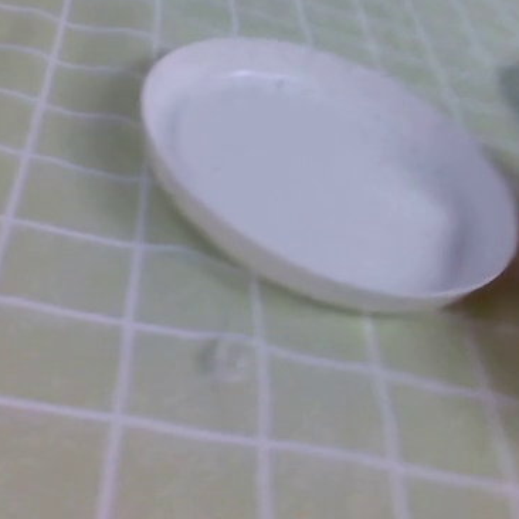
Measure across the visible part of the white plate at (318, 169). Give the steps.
Real size ~ 17.6 cm
Opposite edges: (141, 107), (514, 250)
Apparent size = sqrt((514 - 141)**2 + (250 - 107)**2) = 399 px
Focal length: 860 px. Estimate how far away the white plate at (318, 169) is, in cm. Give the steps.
Depth = focal length * real size / apparent size = 860 * 17.6 / 399 = 37.9 cm
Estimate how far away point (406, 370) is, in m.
0.326
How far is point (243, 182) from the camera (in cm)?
37.8
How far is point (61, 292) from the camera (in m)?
0.291
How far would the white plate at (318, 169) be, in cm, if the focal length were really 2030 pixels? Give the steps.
Depth = focal length * real size / apparent size = 2030 * 17.6 / 399 = 89.5 cm
